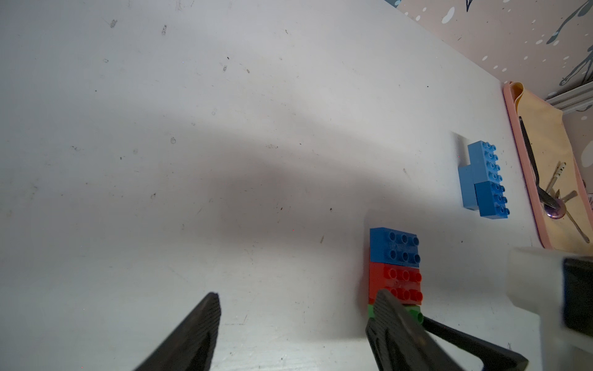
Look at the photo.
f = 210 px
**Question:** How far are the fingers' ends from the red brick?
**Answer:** I estimate 14.9 cm.

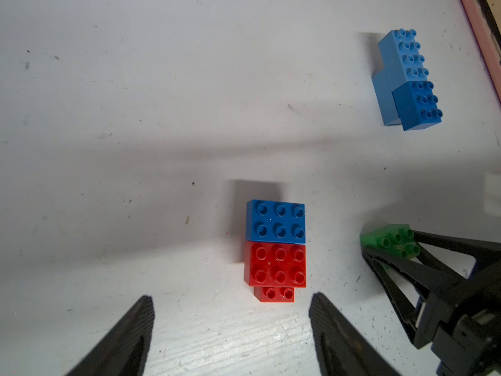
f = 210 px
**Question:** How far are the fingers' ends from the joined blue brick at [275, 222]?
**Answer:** I estimate 9.2 cm.

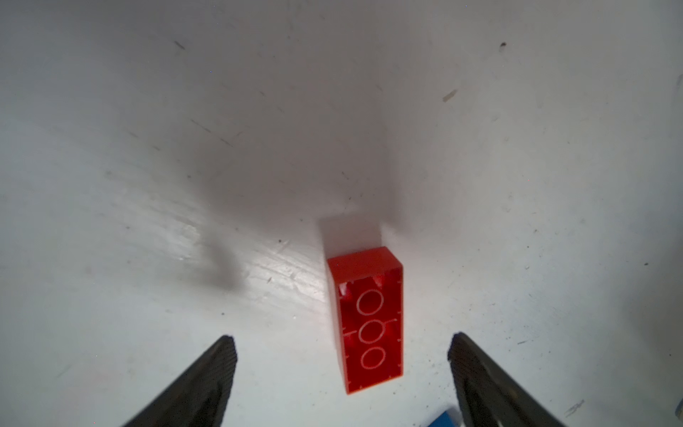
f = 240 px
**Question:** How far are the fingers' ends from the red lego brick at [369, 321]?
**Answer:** I estimate 2.3 cm.

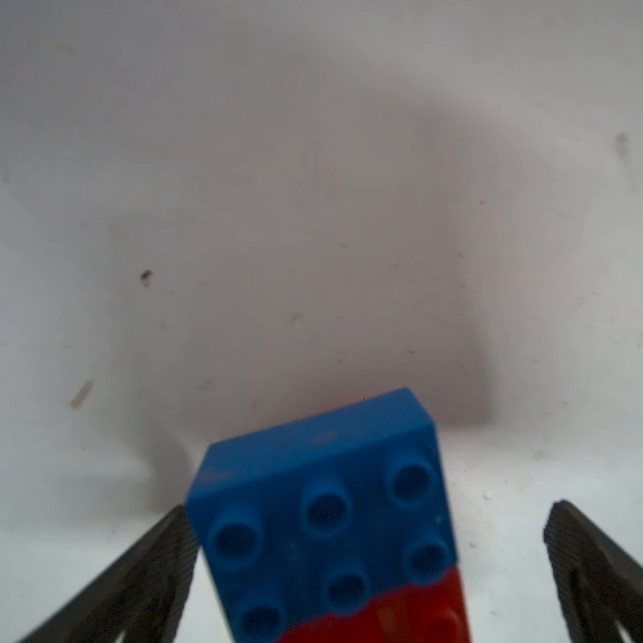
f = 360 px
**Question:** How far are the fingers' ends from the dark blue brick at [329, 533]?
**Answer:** I estimate 2.8 cm.

